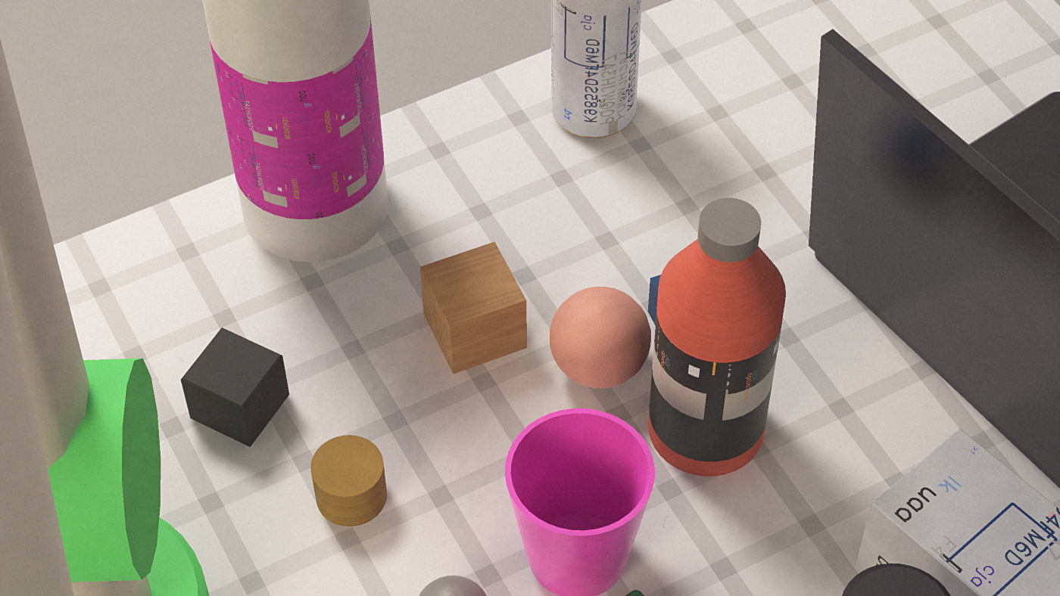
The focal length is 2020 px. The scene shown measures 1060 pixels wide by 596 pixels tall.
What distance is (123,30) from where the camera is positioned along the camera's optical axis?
258.3 centimetres

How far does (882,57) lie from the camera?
4.239 ft

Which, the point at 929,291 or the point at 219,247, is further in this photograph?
the point at 219,247

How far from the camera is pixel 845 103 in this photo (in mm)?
1054

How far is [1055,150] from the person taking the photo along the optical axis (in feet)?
4.031

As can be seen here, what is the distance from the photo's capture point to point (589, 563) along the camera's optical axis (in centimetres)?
101.7

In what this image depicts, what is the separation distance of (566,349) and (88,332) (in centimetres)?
28.0

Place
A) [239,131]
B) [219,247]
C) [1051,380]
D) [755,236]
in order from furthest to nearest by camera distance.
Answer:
[219,247], [239,131], [1051,380], [755,236]

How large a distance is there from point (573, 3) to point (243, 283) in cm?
25.2

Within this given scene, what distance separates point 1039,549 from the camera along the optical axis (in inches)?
39.34

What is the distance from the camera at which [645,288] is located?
118.2 cm

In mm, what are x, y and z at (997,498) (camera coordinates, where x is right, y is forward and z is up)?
(235, 1017, -101)

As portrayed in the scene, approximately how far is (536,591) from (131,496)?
259mm

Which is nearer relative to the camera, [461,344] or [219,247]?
[461,344]

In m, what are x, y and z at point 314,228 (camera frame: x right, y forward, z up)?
(-0.124, 1.169, 0.040)

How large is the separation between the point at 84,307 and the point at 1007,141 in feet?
1.843

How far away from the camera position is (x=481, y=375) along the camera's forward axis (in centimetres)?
114.5
